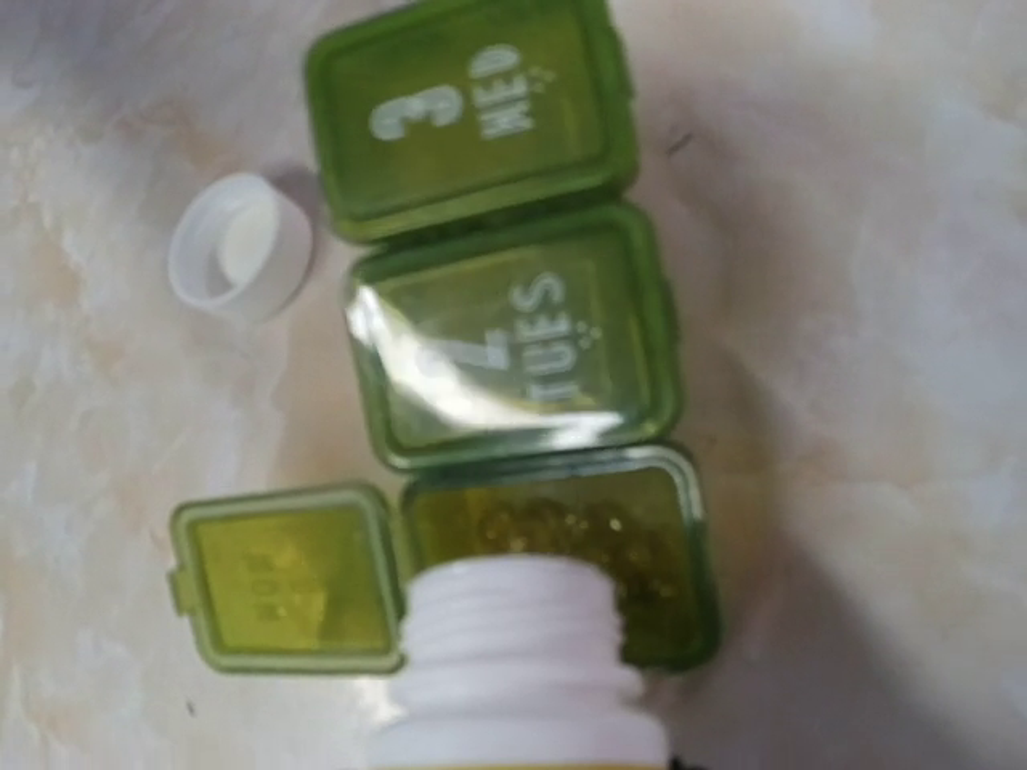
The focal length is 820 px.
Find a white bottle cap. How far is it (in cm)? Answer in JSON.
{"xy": [241, 241], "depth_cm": 16.9}
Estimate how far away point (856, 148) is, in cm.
12.3
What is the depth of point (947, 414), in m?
0.11
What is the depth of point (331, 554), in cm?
11.6
